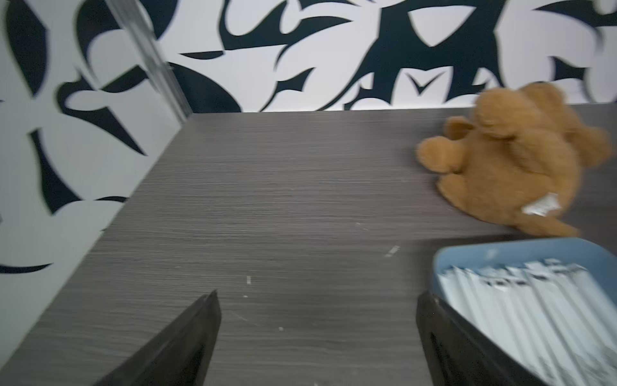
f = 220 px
### Quick one: the point at (94, 268) or the point at (281, 328), which is farther out from the camera?
The point at (94, 268).

### Quick one: the point at (442, 289) or the point at (330, 211), which is farther out from the camera?
The point at (330, 211).

### Quick one: the point at (470, 75) or the point at (348, 173), which is farther out from the camera?
The point at (470, 75).

### depth of the point at (244, 204)
I need it in millimetres.
352 millimetres.

### Now find how far the point at (94, 268) is from the point at (348, 173). I need it in millimetres.
394 millimetres.

